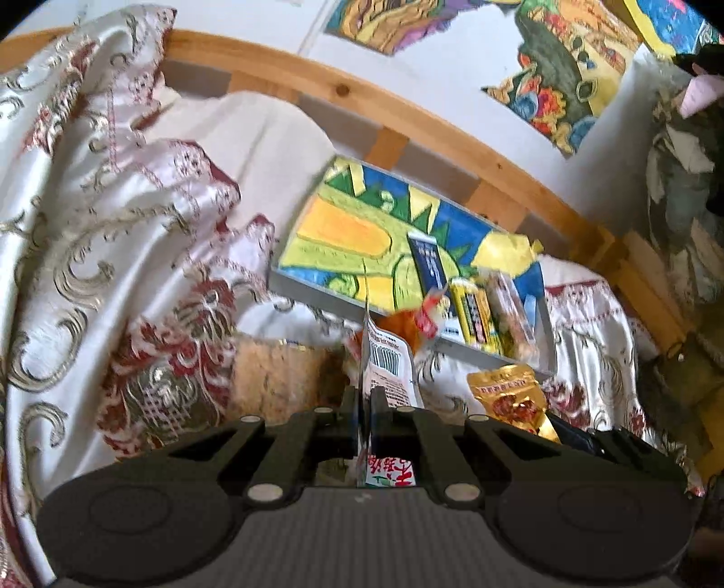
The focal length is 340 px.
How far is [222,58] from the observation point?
14.87 inches

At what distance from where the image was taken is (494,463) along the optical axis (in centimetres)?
7.2

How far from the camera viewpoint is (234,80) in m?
0.405

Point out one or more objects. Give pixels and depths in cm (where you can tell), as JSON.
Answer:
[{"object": "patterned bedspread", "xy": [113, 272], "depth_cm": 19.2}, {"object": "pale cracker pack", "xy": [281, 376], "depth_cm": 24.8}, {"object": "white snack packet", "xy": [385, 362]}]

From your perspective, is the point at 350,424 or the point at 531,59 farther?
the point at 531,59

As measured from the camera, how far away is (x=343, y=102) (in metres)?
0.440

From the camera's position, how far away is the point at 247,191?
0.361 meters

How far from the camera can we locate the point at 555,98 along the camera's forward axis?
459 mm

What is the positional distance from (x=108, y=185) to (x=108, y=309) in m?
0.154

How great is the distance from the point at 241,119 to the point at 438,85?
1.103 feet

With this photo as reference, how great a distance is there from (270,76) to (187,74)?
0.151 metres

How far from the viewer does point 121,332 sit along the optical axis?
19.5 centimetres

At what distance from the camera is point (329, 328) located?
0.324m

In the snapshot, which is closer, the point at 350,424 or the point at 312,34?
the point at 350,424

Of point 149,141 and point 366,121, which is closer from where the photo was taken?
point 149,141

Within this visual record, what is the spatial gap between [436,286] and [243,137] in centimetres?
30.9

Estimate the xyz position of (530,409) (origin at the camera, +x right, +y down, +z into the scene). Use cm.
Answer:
(12.6, 7.2, 22.4)

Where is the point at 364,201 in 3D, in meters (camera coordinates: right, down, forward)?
(0.000, -0.160, 0.459)
